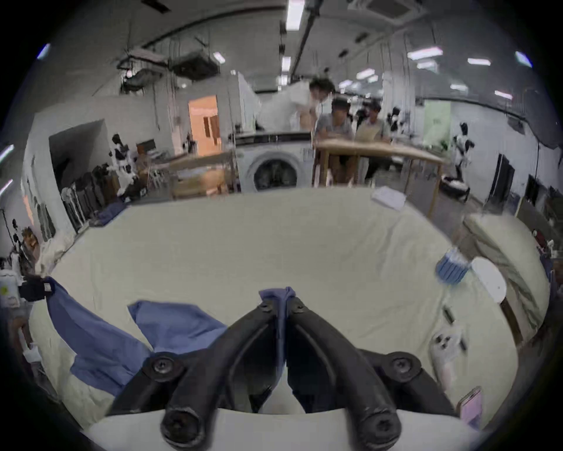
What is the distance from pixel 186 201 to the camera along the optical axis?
81.8cm

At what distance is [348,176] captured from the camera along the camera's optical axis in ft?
6.18

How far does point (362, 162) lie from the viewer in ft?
6.19

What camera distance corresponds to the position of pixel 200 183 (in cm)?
152.7

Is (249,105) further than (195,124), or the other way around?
(249,105)

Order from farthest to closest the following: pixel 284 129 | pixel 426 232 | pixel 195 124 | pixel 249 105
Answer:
pixel 249 105
pixel 195 124
pixel 284 129
pixel 426 232

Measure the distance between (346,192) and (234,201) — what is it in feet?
1.75

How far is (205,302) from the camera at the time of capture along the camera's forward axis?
1.029ft

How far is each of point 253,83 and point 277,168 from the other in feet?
24.18

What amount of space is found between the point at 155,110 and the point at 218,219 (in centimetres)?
628.1

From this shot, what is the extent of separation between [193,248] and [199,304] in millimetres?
210

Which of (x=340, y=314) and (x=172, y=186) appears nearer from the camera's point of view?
(x=340, y=314)

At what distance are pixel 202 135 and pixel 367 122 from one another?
221.51 inches

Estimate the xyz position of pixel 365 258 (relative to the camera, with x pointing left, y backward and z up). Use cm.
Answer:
(-22.1, -39.8, -8.6)

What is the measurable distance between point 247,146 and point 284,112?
64.4 cm

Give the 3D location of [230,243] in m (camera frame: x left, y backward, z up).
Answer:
(0.154, -0.485, -0.053)

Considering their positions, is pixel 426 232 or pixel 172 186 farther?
pixel 172 186

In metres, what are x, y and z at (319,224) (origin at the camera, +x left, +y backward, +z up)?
(-0.126, -0.541, 0.004)

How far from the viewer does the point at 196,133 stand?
502.1cm

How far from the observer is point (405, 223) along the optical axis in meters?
0.52

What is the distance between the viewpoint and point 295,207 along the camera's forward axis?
65.9 cm

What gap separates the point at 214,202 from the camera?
764 mm

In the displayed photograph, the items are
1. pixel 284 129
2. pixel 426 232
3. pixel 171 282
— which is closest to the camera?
pixel 171 282
